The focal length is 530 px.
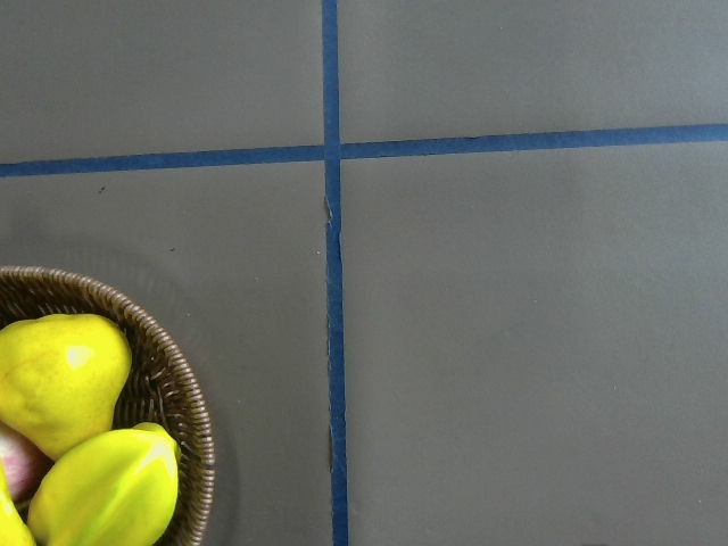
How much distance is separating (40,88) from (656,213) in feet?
1.360

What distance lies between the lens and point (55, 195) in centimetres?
36.0

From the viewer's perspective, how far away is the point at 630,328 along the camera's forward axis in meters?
0.321

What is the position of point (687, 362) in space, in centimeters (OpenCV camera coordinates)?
(19.5, 5.5, 31.7)

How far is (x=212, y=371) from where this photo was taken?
0.348 m

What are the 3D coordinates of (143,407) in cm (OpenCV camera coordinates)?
(-14.4, 8.9, 34.2)

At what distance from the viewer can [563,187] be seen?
1.067 ft

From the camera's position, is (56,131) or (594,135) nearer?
(594,135)

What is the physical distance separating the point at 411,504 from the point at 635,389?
0.156m

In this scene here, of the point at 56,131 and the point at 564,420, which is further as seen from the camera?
the point at 56,131

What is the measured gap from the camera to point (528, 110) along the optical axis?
12.90 inches

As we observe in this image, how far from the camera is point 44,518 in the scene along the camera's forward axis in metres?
0.287

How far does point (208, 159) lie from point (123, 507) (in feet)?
0.699

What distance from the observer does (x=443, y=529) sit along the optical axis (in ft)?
1.087

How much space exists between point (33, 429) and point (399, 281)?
223mm

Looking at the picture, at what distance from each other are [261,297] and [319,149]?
104mm

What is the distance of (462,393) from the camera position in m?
0.331

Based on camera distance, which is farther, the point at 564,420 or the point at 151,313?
the point at 151,313

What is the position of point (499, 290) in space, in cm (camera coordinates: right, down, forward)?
(8.4, 1.2, 32.9)

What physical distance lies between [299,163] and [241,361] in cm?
13.5

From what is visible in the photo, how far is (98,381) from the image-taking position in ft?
0.962
